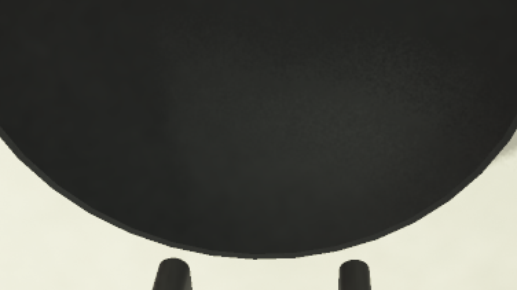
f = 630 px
How much do the fingers need to go left or right to get in line with the bowl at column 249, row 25? Report lengths in cm. Leave out the unit. Positive means left.

1.8

Would the gripper have to move left or right to meet the spot at column 250, row 6?

left

What is the forward (approach-axis) distance from the jaw tips to the bowl? Report lengths in cm. Leave out the unit.

14.6

Along the approach axis only, how far from the fingertips to the spot at column 250, row 6? Report lengths in cm. Leave out the unit.

14.6

whats the distance to the spot at column 278, row 252 from the gripper fingers
Report lengths in cm. Leave out the unit.

12.8

